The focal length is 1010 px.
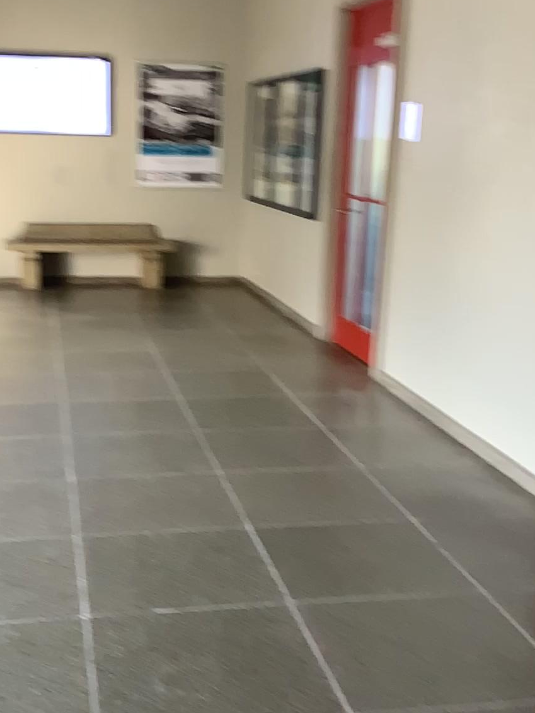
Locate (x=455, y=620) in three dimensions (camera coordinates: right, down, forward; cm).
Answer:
(61, 86, 331)

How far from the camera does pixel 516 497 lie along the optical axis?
14.7ft

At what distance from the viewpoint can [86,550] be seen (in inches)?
146

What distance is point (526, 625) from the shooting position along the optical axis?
10.8 feet

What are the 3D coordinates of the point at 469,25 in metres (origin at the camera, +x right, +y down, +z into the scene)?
(0.99, -1.63, 5.10)

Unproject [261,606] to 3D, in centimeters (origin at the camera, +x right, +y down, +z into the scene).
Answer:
(-2, 83, 334)

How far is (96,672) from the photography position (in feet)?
9.44

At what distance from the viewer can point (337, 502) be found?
171 inches

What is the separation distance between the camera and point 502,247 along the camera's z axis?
481cm

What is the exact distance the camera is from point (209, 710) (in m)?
2.71

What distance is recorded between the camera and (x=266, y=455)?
4.91m

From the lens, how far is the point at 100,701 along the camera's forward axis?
8.96 ft
